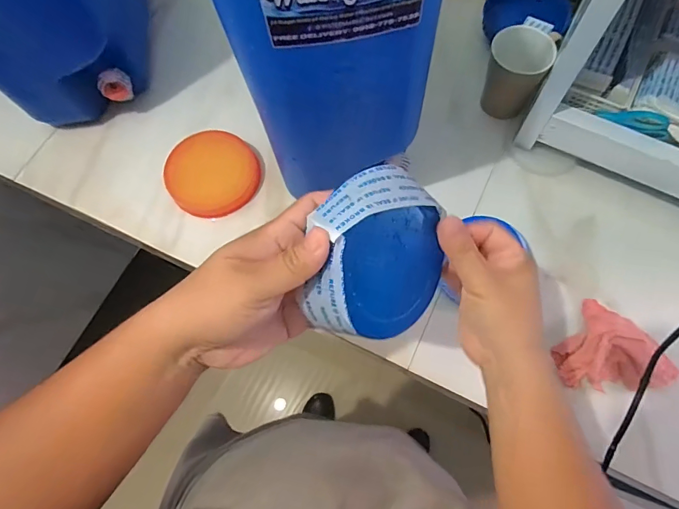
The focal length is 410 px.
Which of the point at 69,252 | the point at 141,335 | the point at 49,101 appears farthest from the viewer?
the point at 69,252

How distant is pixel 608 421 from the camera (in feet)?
1.46

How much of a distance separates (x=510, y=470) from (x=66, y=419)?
0.32m

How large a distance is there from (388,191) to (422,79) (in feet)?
0.57

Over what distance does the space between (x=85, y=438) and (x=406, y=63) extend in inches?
14.20

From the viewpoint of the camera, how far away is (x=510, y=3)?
597 mm

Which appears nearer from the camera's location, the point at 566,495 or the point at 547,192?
the point at 566,495

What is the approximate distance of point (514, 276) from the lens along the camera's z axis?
31.7 cm

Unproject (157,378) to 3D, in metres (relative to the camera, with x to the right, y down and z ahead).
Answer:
(-0.118, 0.081, 0.279)

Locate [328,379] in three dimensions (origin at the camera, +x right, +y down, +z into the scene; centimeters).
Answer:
(-3.9, 52.0, 171.3)

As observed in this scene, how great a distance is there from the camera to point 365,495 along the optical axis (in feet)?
1.01

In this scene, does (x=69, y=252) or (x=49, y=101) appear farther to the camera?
(x=69, y=252)

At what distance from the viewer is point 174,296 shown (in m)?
0.27

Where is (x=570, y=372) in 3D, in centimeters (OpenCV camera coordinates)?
(26.5, 13.5, 44.8)

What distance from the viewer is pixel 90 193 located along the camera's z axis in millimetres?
591

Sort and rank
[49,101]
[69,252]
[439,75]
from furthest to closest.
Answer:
[69,252] > [439,75] > [49,101]

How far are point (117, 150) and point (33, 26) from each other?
160 mm

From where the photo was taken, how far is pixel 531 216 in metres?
0.54

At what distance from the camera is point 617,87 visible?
1.557 feet

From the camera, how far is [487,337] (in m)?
0.32

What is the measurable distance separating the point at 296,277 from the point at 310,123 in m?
0.18

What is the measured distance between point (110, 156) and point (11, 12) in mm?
182

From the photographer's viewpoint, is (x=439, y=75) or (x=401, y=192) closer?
(x=401, y=192)
